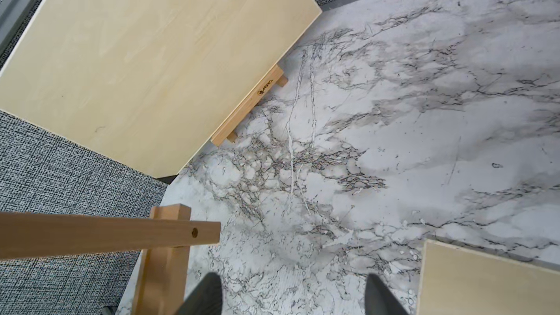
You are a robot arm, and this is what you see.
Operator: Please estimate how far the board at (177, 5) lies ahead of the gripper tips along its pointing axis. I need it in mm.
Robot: 381 millimetres.
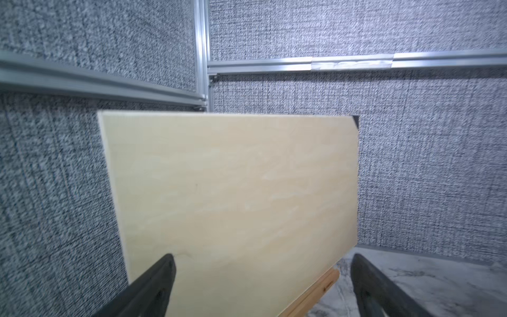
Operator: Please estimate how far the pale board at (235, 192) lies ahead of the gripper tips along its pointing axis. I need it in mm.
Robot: 112 millimetres.
